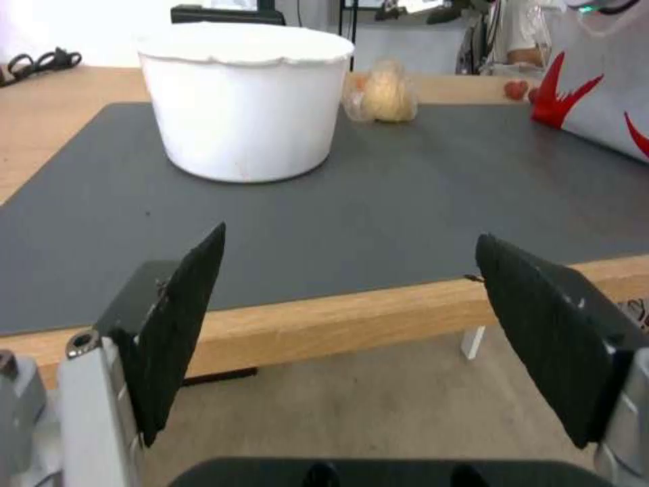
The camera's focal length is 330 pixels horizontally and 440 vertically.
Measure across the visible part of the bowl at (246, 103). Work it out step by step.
Actual size ≈ 18.0 cm
Edges: (152, 100), (339, 106)
Size in the image = √((339 - 152)² + (106 - 100)²) = 187 px
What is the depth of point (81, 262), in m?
0.218
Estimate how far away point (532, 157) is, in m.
0.428
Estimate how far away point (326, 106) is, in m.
0.322
